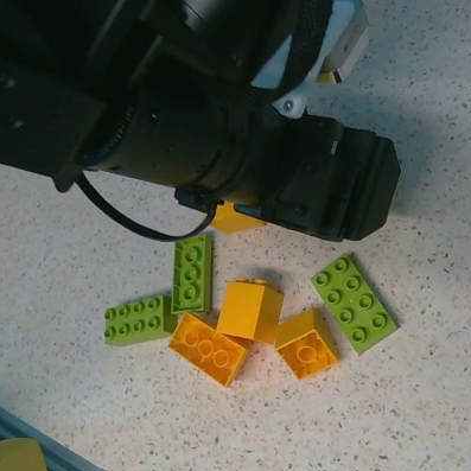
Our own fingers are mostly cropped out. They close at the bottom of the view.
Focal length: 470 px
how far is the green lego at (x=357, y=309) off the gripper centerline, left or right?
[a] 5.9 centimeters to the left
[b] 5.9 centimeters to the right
b
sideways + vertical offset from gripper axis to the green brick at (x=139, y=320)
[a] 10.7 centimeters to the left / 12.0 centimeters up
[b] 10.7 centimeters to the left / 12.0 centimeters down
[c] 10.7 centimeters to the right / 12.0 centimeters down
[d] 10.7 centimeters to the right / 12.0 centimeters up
b
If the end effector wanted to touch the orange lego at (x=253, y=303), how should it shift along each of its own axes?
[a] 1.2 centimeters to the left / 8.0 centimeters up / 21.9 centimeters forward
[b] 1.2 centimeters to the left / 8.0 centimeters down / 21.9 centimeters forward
b
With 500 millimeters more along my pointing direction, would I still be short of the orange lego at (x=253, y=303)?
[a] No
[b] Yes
a
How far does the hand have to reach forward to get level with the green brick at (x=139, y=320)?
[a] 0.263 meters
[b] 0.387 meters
a
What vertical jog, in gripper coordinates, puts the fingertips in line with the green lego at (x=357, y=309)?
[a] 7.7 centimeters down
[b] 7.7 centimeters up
a
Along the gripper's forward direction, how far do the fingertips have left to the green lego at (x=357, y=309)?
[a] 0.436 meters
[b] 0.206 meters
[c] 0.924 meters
b
